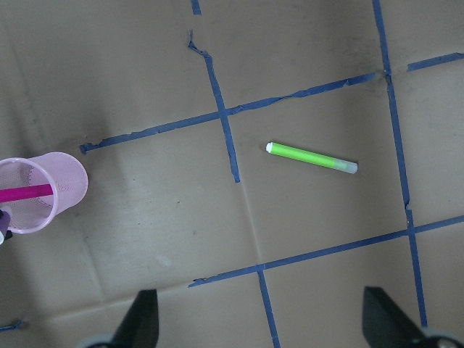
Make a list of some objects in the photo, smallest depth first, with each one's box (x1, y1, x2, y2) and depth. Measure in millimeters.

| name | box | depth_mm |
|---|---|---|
| pink marker | [0, 184, 53, 203] | 402 |
| pink mesh cup | [0, 152, 88, 233] | 424 |
| green marker | [266, 142, 357, 174] | 472 |

